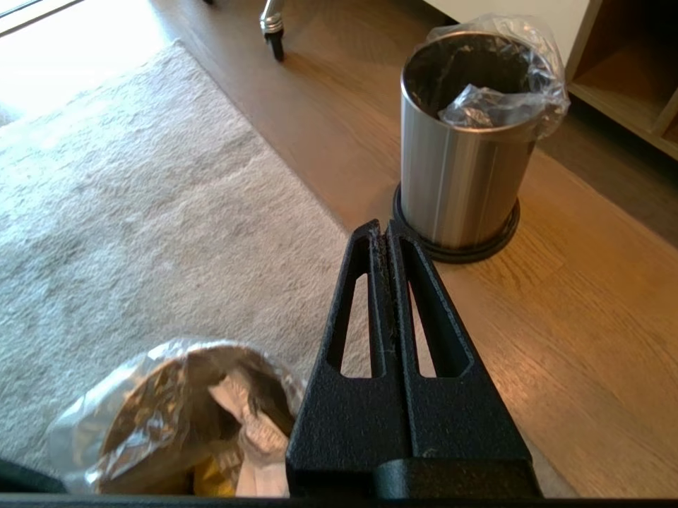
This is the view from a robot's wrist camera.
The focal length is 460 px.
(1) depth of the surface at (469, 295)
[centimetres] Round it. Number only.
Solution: 76
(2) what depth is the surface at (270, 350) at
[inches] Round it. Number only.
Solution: 29
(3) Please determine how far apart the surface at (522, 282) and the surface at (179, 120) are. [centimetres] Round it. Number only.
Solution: 81
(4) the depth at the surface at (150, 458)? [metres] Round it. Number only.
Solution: 0.40
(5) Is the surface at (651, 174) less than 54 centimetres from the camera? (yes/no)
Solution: No.
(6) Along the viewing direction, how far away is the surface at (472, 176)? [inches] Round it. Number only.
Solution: 25
